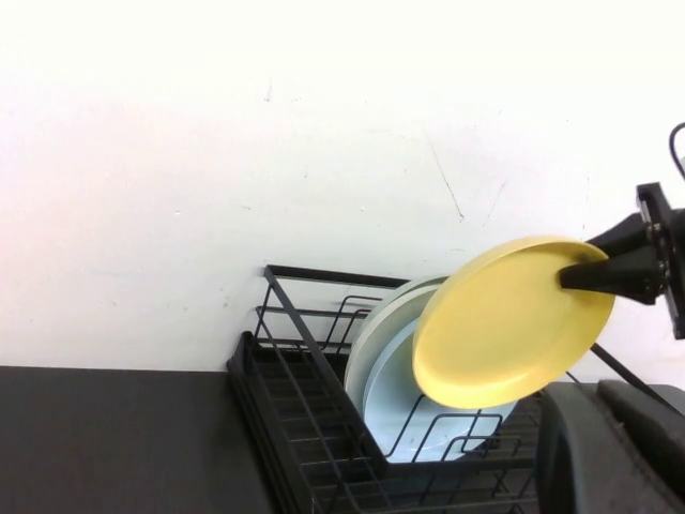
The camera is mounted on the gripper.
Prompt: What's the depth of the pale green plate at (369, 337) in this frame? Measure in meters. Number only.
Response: 0.619

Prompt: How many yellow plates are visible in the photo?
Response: One

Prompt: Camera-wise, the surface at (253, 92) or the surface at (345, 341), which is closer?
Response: surface at (253, 92)

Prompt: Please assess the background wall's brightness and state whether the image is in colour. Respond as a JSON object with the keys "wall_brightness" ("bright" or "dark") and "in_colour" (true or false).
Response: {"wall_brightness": "bright", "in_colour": true}

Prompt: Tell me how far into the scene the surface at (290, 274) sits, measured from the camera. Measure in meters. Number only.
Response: 0.709

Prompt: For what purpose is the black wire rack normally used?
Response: It is normally used to hold dishes upright while they drain and dry.

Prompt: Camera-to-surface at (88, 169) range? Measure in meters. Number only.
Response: 0.575

